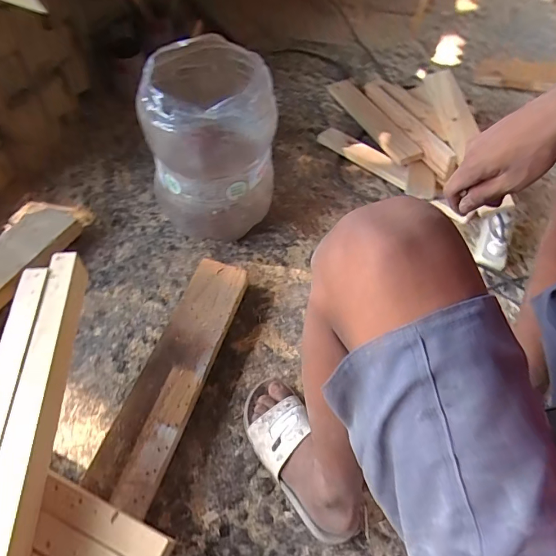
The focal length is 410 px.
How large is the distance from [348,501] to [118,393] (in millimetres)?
411

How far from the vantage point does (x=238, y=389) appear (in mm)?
718

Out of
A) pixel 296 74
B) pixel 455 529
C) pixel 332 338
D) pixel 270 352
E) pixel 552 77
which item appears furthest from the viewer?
pixel 552 77

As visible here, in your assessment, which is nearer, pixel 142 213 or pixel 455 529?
pixel 455 529

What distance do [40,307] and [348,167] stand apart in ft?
2.669

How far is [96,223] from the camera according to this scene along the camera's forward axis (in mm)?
924

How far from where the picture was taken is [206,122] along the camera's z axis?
66.4 centimetres

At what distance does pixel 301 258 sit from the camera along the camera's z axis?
35.46 inches

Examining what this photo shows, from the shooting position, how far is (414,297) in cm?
27.2

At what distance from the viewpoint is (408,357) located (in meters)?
0.269

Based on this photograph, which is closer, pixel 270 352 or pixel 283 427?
pixel 283 427

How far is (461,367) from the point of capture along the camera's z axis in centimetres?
25.9

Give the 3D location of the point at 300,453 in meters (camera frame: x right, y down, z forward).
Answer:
(0.032, 0.255, 0.592)

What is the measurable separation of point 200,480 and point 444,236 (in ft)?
1.758

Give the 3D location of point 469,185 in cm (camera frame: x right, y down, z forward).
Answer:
(20.5, -9.9, 43.7)

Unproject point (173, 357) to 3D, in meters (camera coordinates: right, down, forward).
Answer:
(-0.175, 0.133, 0.685)

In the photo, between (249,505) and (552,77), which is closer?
(249,505)

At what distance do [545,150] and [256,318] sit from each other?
552 millimetres

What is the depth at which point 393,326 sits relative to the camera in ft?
0.926

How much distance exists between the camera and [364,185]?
107.6 centimetres

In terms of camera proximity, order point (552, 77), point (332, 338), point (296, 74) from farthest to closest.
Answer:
point (552, 77)
point (296, 74)
point (332, 338)

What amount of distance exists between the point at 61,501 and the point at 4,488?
75 mm

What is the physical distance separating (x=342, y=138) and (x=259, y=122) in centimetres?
50.7
